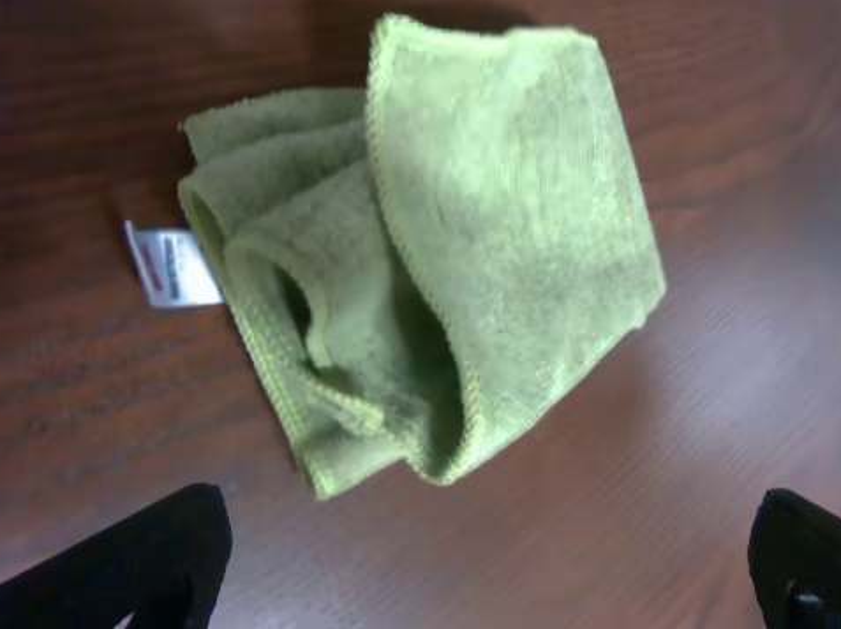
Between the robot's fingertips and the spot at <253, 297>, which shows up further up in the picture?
In the picture, the spot at <253, 297> appears further up.

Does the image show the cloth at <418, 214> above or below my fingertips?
The cloth at <418, 214> appears above the fingertips in the image.

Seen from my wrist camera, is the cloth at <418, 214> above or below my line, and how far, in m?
Go 0.027 meters up.

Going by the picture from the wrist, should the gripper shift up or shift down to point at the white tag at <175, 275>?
The answer is up.

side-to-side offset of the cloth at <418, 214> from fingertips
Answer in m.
My estimate is 0.017 meters to the left.

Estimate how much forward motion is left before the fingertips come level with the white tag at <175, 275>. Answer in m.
0.079 meters along the approach axis.

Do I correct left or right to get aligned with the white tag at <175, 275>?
Left, I think.

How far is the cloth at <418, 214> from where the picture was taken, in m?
0.158 meters or so.

